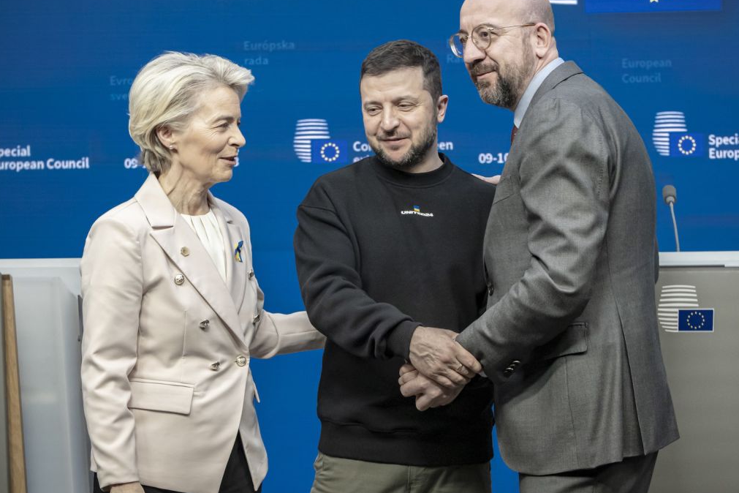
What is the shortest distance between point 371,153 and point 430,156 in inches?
78.4

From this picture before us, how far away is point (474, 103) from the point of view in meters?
4.27

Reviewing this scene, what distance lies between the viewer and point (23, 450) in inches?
99.4

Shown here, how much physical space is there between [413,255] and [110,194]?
2.76 m

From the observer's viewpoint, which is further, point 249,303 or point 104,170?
point 104,170

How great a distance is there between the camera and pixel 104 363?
1868mm

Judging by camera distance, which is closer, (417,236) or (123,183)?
(417,236)

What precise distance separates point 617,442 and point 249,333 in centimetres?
89

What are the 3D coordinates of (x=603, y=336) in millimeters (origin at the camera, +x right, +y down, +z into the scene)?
(469, 180, 1753)

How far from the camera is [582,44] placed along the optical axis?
4.18 metres

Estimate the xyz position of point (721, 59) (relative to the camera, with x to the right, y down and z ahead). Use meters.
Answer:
(1.69, -0.90, 4.15)

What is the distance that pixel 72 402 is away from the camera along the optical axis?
99.3 inches

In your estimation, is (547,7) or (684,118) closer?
(547,7)

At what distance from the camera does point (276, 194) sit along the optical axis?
4.35 metres

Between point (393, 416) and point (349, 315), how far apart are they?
0.27 m

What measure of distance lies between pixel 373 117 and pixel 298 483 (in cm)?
276

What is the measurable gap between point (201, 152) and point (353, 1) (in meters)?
2.44

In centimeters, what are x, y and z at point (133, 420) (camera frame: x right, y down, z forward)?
(-50, 37, 189)

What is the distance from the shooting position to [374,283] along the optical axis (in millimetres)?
2022

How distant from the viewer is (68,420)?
251cm

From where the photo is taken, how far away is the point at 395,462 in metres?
1.98
